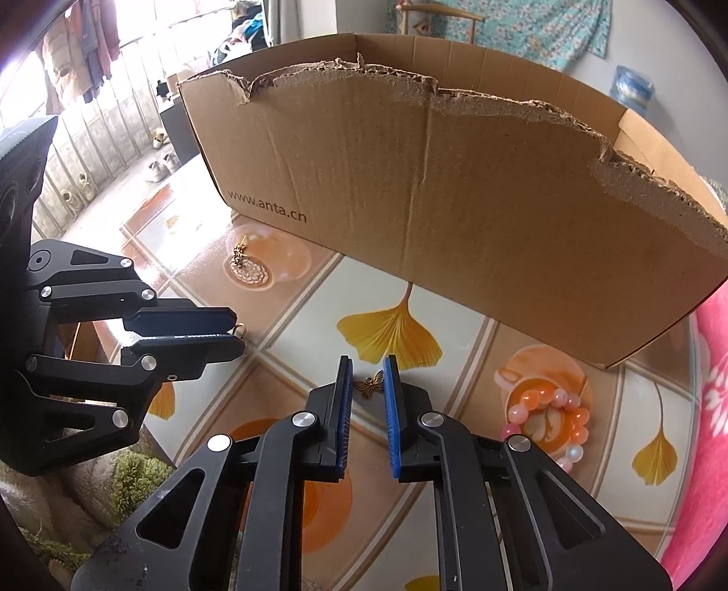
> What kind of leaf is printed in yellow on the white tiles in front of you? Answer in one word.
Ginkgo
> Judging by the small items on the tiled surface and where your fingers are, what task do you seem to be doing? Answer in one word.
Grasping
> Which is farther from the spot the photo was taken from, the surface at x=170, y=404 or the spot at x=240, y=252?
That would be the spot at x=240, y=252.
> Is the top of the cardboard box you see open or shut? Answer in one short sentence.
The top of the box is open.
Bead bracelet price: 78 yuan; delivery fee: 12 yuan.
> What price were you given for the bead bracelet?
78 yuan
